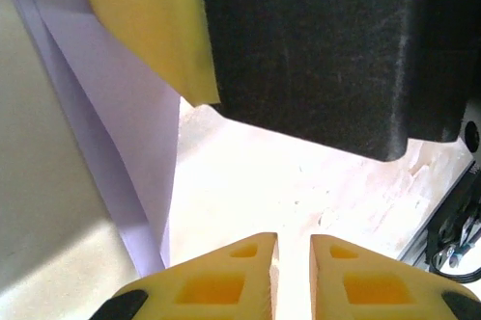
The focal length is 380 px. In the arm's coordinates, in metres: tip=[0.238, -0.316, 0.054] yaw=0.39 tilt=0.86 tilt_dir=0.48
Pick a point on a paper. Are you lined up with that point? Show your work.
Paper: pixel (104, 100)
Where the gripper would land if lowered vertically: (197, 191)
Gap right in the image ≈ -0.023 m
Gap up in the image ≈ 0.036 m
Image right, in the arm's axes = (cos(yaw), sin(yaw)) = (cos(0.39), sin(0.39)) = (0.925, 0.380)
Image up, in the arm's axes = (-sin(yaw), cos(yaw)) = (-0.380, 0.925)
Move = gap right × image right + gap up × image up = -0.023 × (0.925, 0.380) + 0.036 × (-0.380, 0.925) = (-0.035, 0.025) m
New position = tip + move = (0.238, -0.316) + (-0.035, 0.025) = (0.203, -0.291) m
Length of the move = √((-0.035)² + 0.025²) = 0.043 m
Lined up (within 0.02 m)? 0.043 ≥ 0.02, so no
